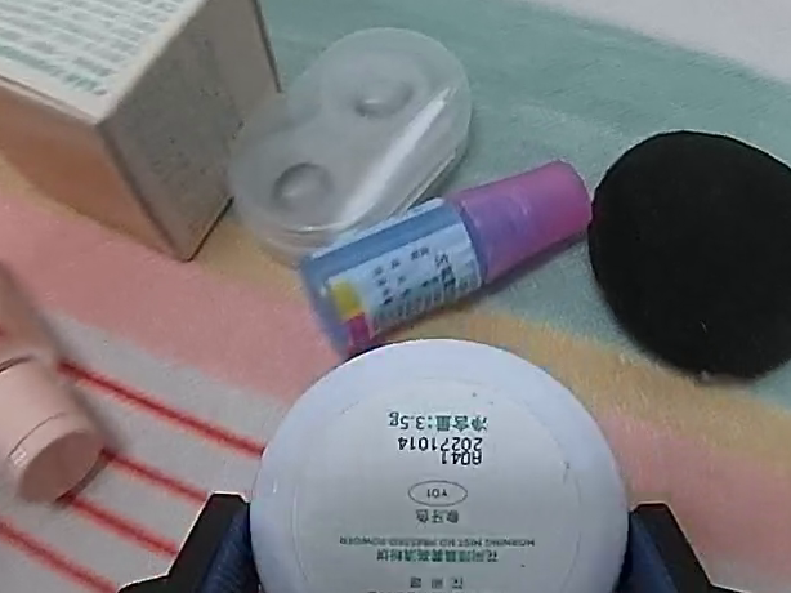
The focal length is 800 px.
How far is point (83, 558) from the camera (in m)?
0.138
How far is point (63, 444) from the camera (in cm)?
13.0
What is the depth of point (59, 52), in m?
0.124
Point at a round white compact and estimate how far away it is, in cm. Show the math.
Position in the image: (437, 498)
Edge pixels: (251, 521), (626, 521)
Size in pixels = 626 - 251 = 375 px
True size ≈ 5.4 cm
Depth = focal length * true size / size in pixels = 800 * 5.4 / 375 = 11.5 cm
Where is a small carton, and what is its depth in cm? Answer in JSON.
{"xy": [115, 61], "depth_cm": 12.3}
